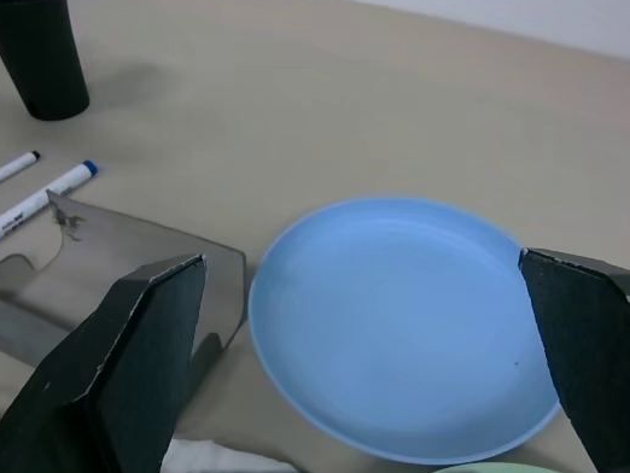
Input: is the spot at pixel (476, 456) behind the spot at pixel (401, 226) depth-wise
Yes or no?
Output: no
Input: Need the farther of the spot at pixel (196, 460) and the black cup seen at (30, 44) from the camera. Answer in a sentence.
Output: The black cup seen at (30, 44) is the farther one.
Input: Of the spot at pixel (587, 282) and the spot at pixel (205, 439), which has the smaller depth? Answer in a sentence.
Output: The spot at pixel (587, 282) is closer to the camera.
Input: What distance separates the spot at pixel (196, 460) from the black cup seen at (30, 44)? I need it in mm. Tell me briefly.
Output: About 369 millimetres apart.
Input: Kindly provide the distance between the spot at pixel (511, 30) and the spot at pixel (401, 226). I need it in mm. Tell me briefly.
Output: Roughly 462 millimetres in a straight line.
Input: Please tell me whether the spot at pixel (511, 30) or the spot at pixel (514, 336) is farther from the camera. Answer in a sentence.
Output: The spot at pixel (511, 30) is farther.
Input: distance between the spot at pixel (205, 439) and the spot at pixel (476, 456)? I need it in mm. Answer in a sentence.
Output: The distance is about 129 millimetres.
